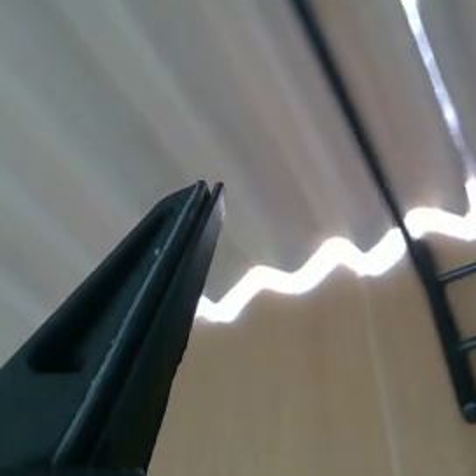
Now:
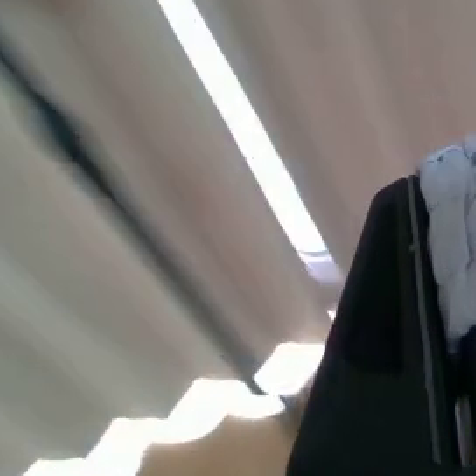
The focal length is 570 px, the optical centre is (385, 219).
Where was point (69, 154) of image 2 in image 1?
out of view
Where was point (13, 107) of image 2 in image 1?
out of view
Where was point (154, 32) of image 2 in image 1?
out of view
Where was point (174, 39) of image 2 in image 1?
out of view
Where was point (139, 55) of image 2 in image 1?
out of view
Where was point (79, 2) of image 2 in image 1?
out of view
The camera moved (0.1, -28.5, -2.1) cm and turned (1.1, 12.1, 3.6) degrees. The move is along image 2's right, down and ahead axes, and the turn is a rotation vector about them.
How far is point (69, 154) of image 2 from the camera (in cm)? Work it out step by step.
Same point in image 1: out of view, so can't triangulate
Depth by eye ≈ 48.1 cm
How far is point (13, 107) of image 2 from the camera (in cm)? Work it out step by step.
Same point in image 1: out of view, so can't triangulate
Depth by eye ≈ 66.5 cm
